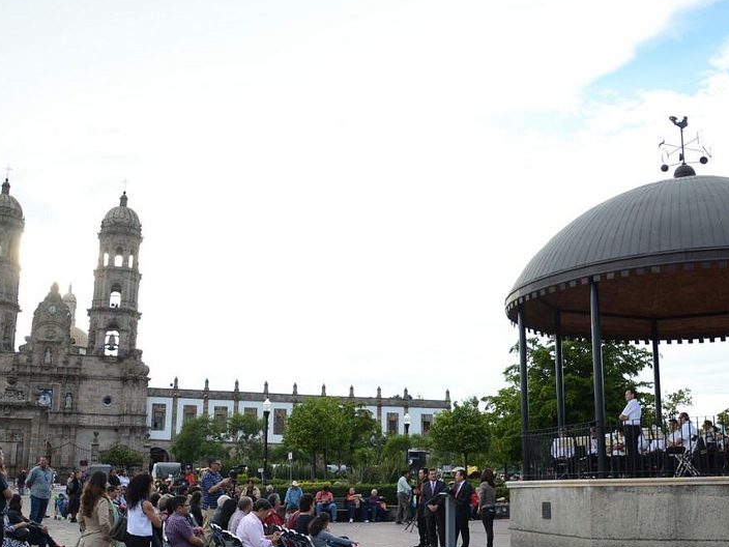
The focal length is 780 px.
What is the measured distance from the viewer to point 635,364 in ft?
119

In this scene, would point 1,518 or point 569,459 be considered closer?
point 1,518

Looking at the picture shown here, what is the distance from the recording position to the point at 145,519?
908 centimetres

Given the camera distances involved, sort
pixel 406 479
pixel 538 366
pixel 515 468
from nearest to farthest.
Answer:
pixel 406 479
pixel 538 366
pixel 515 468

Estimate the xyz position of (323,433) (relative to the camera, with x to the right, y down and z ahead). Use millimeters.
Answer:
(-2671, 10610, 51496)

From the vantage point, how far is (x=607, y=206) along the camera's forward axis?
16982 millimetres

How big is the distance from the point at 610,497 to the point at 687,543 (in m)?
1.55

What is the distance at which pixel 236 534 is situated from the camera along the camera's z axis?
36.5ft

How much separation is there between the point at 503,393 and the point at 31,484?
1007 inches

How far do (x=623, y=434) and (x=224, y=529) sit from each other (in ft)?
25.5

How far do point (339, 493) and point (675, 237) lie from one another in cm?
2419

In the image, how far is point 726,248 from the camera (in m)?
14.0

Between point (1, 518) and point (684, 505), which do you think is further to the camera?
point (684, 505)

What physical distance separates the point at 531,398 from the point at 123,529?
28169 millimetres

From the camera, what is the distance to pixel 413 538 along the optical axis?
21.3 metres

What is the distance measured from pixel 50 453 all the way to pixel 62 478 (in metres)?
8.33

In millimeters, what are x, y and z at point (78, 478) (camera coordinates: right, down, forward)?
(-9351, 6728, 26084)

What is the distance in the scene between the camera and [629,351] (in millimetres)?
36320

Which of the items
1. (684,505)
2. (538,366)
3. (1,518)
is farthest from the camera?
(538,366)

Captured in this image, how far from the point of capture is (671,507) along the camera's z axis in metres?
13.4

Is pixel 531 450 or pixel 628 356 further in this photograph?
pixel 628 356

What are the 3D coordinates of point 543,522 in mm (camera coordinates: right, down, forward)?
(3762, 5250, 15973)

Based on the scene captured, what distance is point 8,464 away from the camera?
73.6 metres
